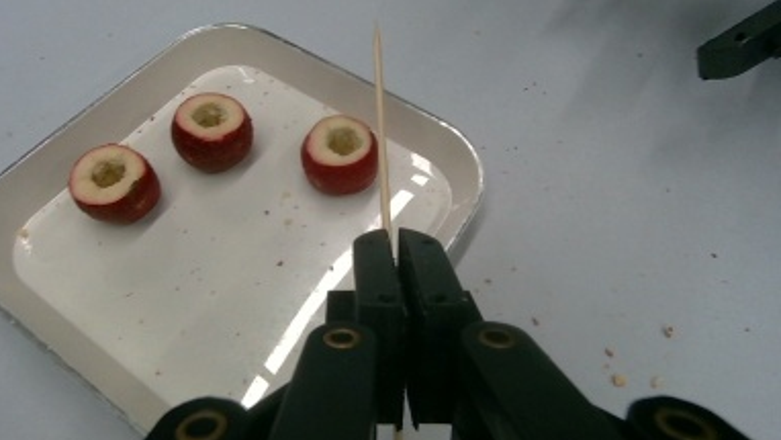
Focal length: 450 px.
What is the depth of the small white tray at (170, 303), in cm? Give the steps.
Actual size: about 15.0 cm
Edge pixels: (67, 363), (326, 63)
Apparent size = sqrt((326 - 67)^2 + (363 - 63)^2) = 396 px
Distance = focal length * actual size / apparent size = 450 * 15.0 / 396 = 17.0 cm
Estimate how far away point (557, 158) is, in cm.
19.6
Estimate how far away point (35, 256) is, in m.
0.165
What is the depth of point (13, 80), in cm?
20.9
